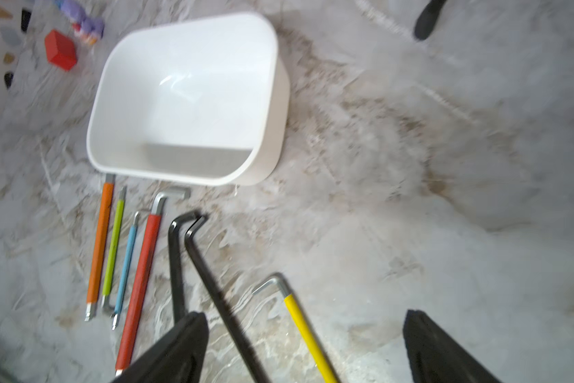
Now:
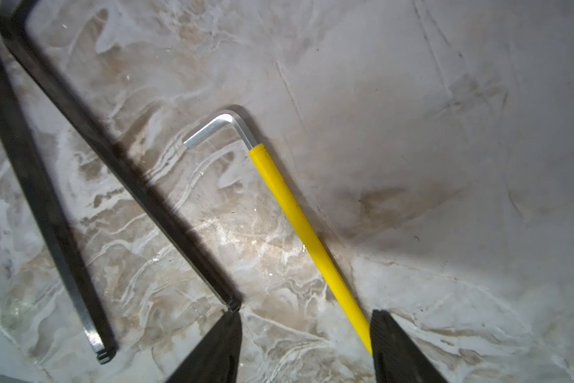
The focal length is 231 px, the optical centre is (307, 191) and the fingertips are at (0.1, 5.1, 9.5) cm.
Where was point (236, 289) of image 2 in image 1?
out of view
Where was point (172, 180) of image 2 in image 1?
[244, 313]
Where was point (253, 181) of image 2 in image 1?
[286, 315]
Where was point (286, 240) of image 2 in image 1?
[304, 357]
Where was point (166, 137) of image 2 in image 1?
[244, 288]
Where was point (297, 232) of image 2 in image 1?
[312, 353]
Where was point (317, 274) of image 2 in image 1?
out of view
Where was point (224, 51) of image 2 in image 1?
[274, 246]
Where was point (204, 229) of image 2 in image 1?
[258, 345]
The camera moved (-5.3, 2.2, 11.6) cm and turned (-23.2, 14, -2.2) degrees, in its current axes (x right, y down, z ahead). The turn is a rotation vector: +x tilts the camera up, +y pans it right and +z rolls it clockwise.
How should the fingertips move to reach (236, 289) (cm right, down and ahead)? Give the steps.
In image 1: out of view, so can't triangulate
Depth ≈ 15.2 cm
Right of the camera ≈ -4.6 cm
Down from the camera ≈ 6.0 cm
From the fingertips = (right, down, depth) - fingertips = (-4.6, 6.0, 15.2) - (0.1, 5.1, 9.5) = (-4.7, 0.9, 5.7) cm
Would closing now pinch that exact spot? no
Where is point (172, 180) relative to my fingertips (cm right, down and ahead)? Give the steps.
In image 1: (244, 313)
Lens distortion: small, but non-square pixels can throw off triangulation
Depth ≈ 13.9 cm
Right of the camera = (x - centre x) * depth / focal length = (172 - 307) * 13.9 / 231 = -8.1 cm
Down from the camera = (y - centre y) * depth / focal length = (180 - 191) * 13.9 / 231 = -0.7 cm
From the fingertips = (right, down, depth) - fingertips = (-8.1, -0.7, 13.9) - (0.1, 5.1, 9.5) = (-8.2, -5.8, 4.4) cm
Would closing now pinch that exact spot? no
